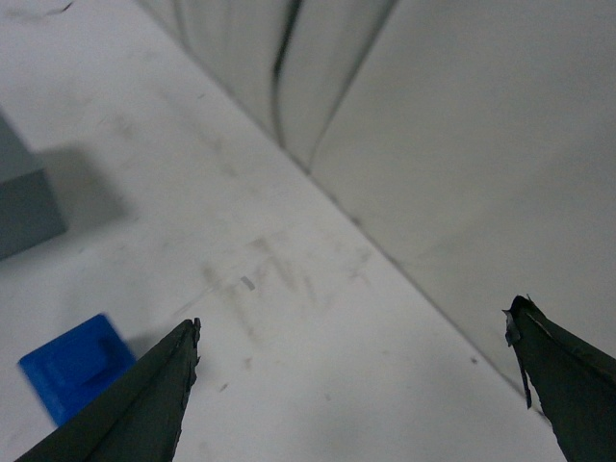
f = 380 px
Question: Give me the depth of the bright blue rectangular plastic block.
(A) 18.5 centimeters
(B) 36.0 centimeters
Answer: (A)

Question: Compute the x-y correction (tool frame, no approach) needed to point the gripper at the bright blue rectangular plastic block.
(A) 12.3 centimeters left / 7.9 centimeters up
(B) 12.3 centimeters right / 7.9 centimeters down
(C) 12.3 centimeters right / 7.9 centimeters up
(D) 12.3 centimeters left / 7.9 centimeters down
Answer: (D)

